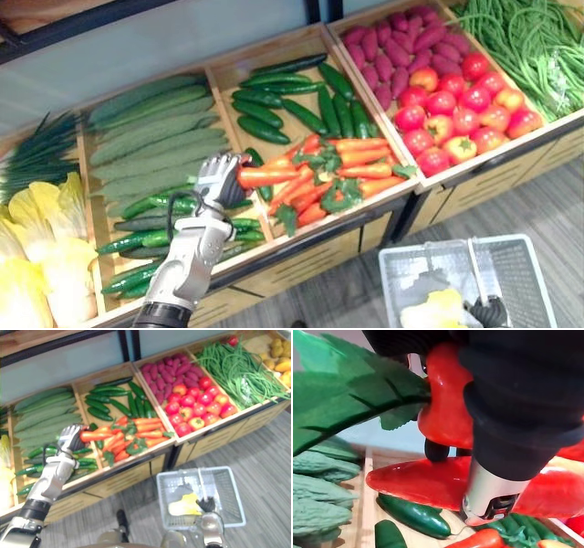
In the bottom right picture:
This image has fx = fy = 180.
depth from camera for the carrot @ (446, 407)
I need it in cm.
~8.4 centimeters
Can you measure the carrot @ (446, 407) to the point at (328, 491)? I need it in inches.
~9.5 inches
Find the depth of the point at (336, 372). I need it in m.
~0.078 meters
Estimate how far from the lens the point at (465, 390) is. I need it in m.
~0.068 meters
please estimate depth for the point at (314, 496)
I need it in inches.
~9.3 inches
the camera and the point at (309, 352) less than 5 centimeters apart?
nope
